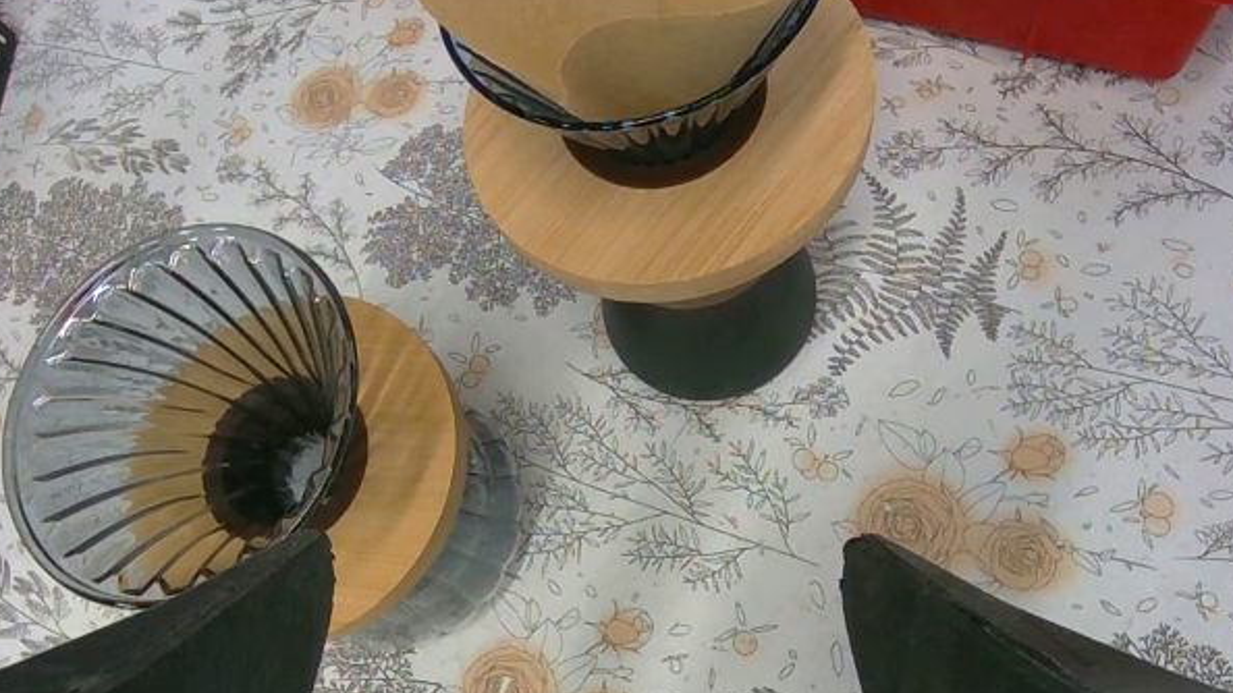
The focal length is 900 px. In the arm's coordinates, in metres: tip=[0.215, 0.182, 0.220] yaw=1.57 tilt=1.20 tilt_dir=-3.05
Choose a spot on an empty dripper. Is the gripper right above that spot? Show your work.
Empty dripper: at (189, 426)
Spot straight below the gripper: (722, 662)
Gap right in the image ≈ -0.156 m
Gap up in the image ≈ 0.069 m
Image right, in the arm's axes = (cos(yaw), sin(yaw)) = (cos(1.57), sin(1.57)) = (0.001, 1.000)
Image up, in the arm's axes = (-sin(yaw), cos(yaw)) = (-1.000, 0.001)
Move = gap right × image right + gap up × image up = -0.156 × (0.001, 1.000) + 0.069 × (-1.000, 0.001) = (-0.069, -0.156) m
Target = tip + move = (0.215, 0.182) + (-0.069, -0.156) = (0.146, 0.026) m
Length of the move = √((-0.069)² + (-0.156)²) = 0.171 m
Lined up (within 0.02 m)? 0.171 ≥ 0.02, so no
